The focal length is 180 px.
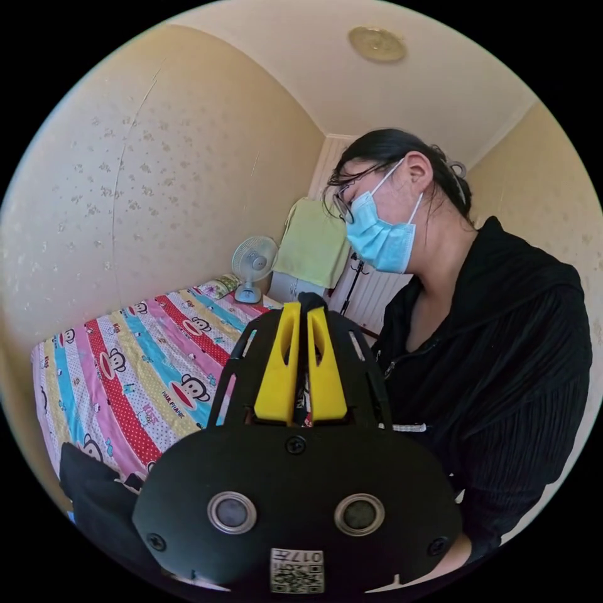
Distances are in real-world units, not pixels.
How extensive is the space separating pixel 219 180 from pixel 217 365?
1.758 meters

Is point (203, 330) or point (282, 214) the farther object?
point (282, 214)

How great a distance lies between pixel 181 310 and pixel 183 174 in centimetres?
124.4

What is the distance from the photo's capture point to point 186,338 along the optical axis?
1.159m

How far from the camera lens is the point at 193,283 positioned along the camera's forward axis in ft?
5.679

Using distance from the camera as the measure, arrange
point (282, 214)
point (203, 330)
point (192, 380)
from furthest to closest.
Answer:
point (282, 214)
point (203, 330)
point (192, 380)

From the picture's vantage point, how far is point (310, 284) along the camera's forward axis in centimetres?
288.5

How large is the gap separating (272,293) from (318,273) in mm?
950

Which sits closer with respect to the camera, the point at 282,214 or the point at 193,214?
the point at 193,214

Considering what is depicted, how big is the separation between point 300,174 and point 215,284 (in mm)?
2247

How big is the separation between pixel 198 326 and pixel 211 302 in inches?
15.71

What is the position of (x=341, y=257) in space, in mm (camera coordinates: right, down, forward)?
(560, -781, 2632)

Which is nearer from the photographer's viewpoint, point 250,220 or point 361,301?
point 250,220

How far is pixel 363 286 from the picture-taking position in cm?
304.5

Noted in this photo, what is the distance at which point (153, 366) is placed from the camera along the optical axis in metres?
0.838

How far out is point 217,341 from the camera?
1.260 m

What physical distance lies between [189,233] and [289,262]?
1705 millimetres

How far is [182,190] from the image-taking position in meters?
1.154

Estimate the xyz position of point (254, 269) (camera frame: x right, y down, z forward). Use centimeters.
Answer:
(-52.4, -40.1, 176.3)

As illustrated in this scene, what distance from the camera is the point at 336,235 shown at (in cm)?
252.7

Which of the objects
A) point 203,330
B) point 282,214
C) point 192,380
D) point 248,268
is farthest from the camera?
point 282,214

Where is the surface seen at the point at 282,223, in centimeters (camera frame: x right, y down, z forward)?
(-36.5, -137.1, 267.6)

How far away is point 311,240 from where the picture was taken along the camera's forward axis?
2.694 metres
